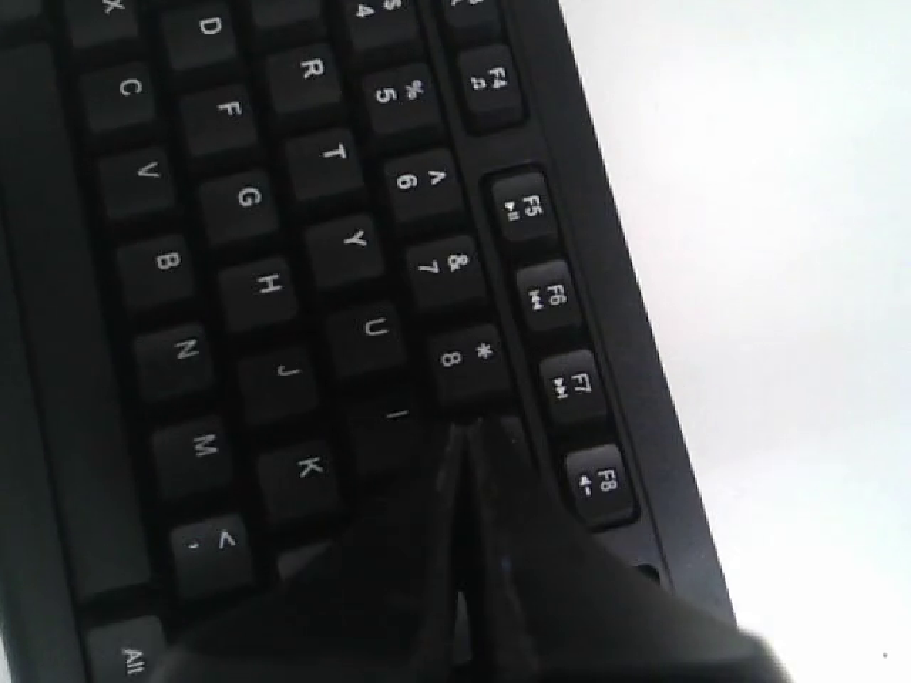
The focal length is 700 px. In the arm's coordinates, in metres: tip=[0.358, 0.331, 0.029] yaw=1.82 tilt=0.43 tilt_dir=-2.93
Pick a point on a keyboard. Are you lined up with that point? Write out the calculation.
Keyboard: pixel (258, 242)
Going straight down, the gripper lands at: (458, 490)
Gap right in the picture ≈ -0.042 m
Gap up in the picture ≈ 0.049 m
Picture right, in the arm's axes = (cos(yaw), sin(yaw)) = (cos(1.82), sin(1.82)) = (-0.247, 0.969)
Picture up, in the arm's axes = (-sin(yaw), cos(yaw)) = (-0.969, -0.247)
Move = gap right × picture right + gap up × picture up = -0.042 × (-0.247, 0.969) + 0.049 × (-0.969, -0.247) = (-0.037, -0.053) m
New position = tip + move = (0.358, 0.331) + (-0.037, -0.053) = (0.321, 0.278) m
Length of the move = √((-0.037)² + (-0.053)²) = 0.065 m
Lined up (within 0.02 m)? 0.065 ≥ 0.02, so no
